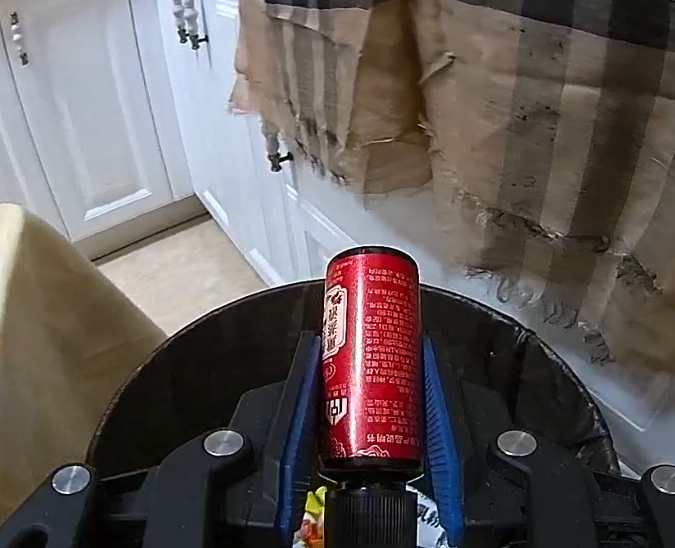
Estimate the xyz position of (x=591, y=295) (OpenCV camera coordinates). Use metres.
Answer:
(0.133, 0.014, 0.242)

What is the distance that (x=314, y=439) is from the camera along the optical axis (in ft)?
0.328

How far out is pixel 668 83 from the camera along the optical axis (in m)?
0.156

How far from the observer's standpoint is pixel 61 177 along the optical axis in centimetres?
104.9

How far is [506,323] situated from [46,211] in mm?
1133

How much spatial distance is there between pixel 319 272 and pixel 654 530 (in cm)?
66.6

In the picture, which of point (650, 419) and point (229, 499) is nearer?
point (229, 499)

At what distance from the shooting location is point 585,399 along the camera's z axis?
24.2 cm

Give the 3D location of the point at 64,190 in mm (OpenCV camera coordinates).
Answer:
(-657, -182, 1070)

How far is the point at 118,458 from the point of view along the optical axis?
258 mm

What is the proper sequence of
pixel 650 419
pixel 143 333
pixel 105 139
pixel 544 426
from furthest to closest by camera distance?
1. pixel 105 139
2. pixel 143 333
3. pixel 650 419
4. pixel 544 426

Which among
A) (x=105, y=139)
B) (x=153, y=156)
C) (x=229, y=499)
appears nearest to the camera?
(x=229, y=499)

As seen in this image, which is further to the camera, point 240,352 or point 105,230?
point 105,230

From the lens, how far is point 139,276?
3.815ft

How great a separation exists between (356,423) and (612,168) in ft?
0.548

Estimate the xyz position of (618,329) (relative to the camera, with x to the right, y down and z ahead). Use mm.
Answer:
(144, 32, 232)

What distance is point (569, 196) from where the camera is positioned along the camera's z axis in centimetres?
21.3

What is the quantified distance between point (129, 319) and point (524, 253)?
304 millimetres

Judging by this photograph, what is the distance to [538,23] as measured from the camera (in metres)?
0.178

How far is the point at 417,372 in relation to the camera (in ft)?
0.354

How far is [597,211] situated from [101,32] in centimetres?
105.6

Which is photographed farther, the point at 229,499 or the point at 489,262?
the point at 489,262

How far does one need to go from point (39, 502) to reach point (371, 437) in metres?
0.064
